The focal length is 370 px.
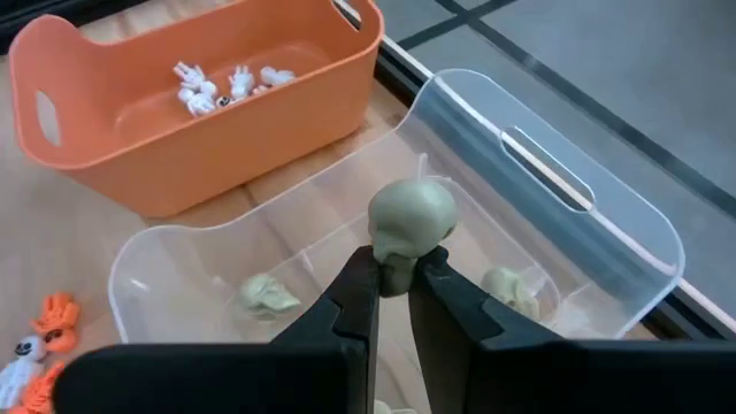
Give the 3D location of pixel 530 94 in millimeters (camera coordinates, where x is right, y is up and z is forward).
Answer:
(662, 439, 1481)

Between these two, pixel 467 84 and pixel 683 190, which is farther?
pixel 683 190

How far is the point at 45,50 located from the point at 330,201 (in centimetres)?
20.2

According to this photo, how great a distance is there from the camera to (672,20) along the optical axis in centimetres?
170.5

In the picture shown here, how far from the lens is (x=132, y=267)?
14.8 centimetres

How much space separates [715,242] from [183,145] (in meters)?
1.51

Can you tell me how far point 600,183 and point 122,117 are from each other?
323 mm

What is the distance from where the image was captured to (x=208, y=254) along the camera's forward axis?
9.24 inches

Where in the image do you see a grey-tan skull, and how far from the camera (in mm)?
(411,219), 91 mm

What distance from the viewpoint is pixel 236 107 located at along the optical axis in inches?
7.49

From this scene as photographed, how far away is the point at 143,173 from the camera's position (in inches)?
7.68

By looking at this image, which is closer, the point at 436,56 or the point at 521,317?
the point at 521,317

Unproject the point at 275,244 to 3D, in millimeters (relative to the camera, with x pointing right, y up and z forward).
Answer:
(-56, -25, 237)

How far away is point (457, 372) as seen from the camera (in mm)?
68

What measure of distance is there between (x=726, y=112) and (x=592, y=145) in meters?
0.57

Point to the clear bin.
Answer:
(598,219)

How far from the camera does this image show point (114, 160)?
0.583ft

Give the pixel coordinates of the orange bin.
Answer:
(105, 151)

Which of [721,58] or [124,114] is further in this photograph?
[721,58]

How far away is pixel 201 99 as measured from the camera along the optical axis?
0.935ft
